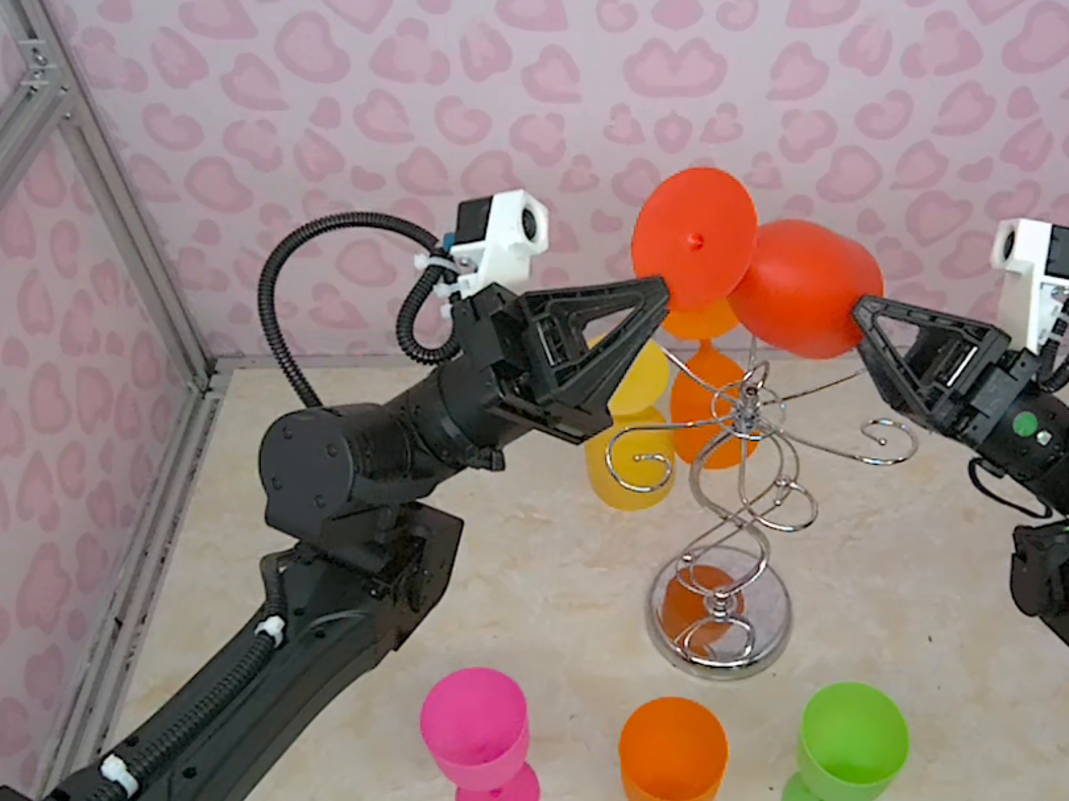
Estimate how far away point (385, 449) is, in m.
0.507
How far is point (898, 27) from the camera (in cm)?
95.0
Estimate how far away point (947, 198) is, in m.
1.098
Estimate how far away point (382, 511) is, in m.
0.534
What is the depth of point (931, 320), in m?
0.579
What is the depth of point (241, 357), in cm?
126.0
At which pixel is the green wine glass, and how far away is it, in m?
(856, 745), 0.807 m
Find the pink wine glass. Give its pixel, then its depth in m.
(475, 722), 0.792 m
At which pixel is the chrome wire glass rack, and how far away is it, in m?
(720, 610), 0.984 m
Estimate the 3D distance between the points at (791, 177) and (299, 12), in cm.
52.3
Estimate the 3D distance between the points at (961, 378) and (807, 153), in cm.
55.1
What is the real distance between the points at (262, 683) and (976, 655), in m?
0.722
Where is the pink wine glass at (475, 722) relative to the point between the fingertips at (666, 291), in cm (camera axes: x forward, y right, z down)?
27.2, -14.0, 30.5
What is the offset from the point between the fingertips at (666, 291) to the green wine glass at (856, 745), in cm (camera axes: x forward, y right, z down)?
28.6, 16.9, 32.7
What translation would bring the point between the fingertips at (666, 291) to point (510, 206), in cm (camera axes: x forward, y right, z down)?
4.1, -8.7, -5.5
